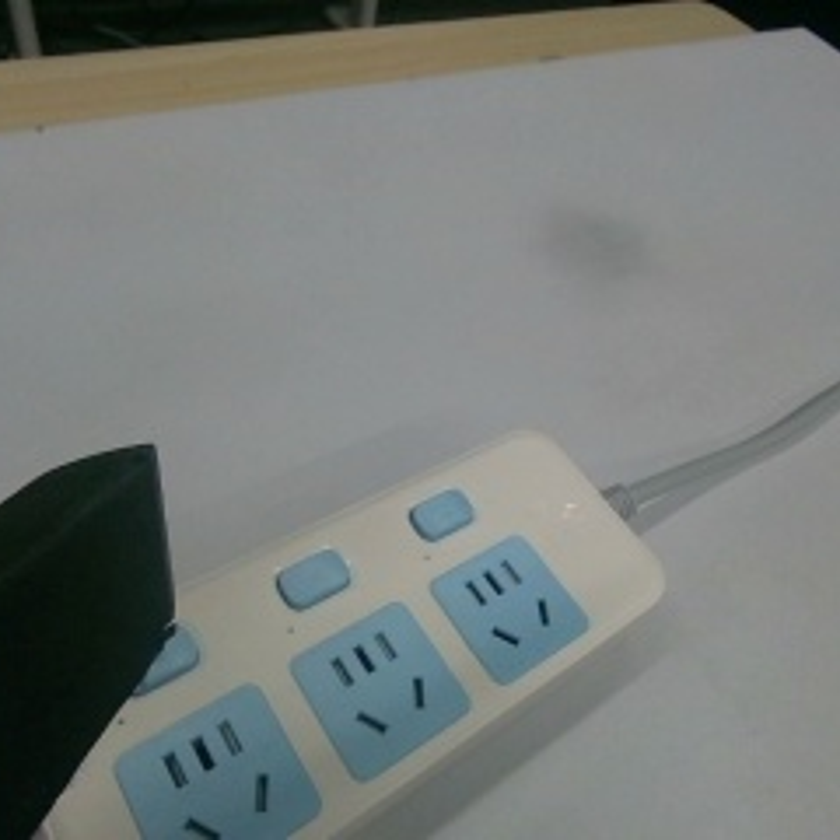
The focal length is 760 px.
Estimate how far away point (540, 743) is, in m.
0.216
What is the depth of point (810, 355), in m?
0.354
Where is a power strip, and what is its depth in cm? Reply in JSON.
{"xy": [358, 649], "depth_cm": 19.2}
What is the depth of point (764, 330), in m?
0.358
